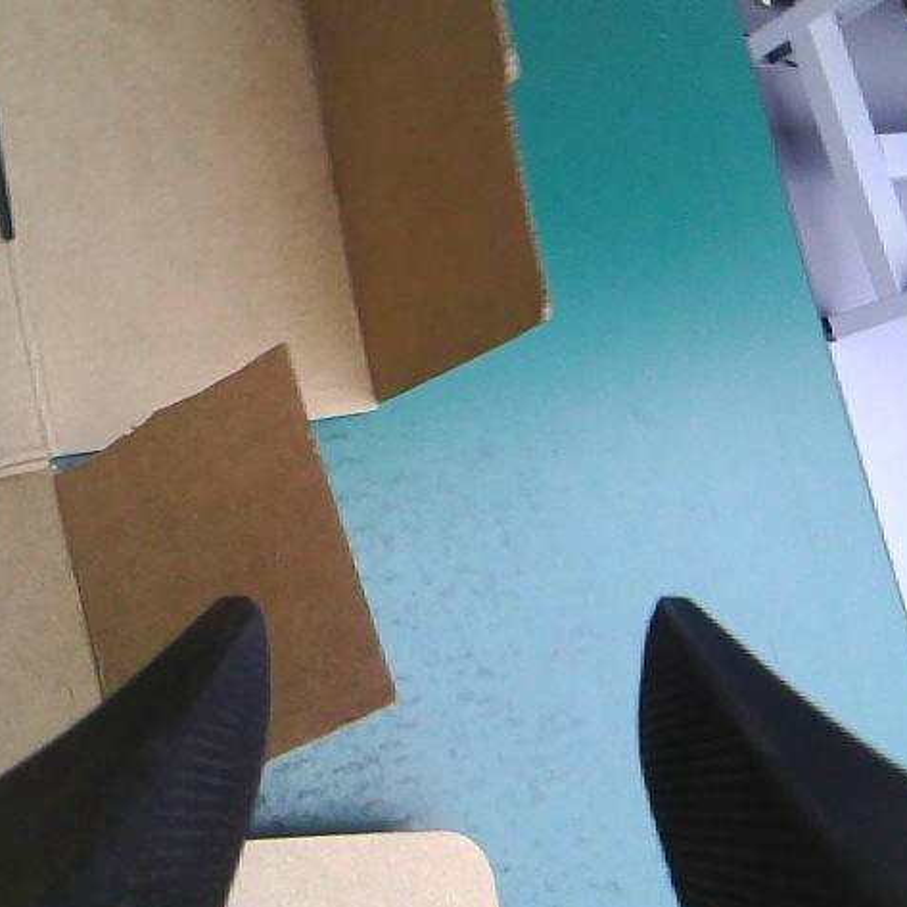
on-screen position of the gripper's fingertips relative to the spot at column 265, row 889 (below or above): above
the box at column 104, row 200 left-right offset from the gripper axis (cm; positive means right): -9.9
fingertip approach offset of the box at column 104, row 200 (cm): 17.6
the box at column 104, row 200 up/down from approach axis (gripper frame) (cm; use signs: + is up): 3.4
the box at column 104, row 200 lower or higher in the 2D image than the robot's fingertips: higher
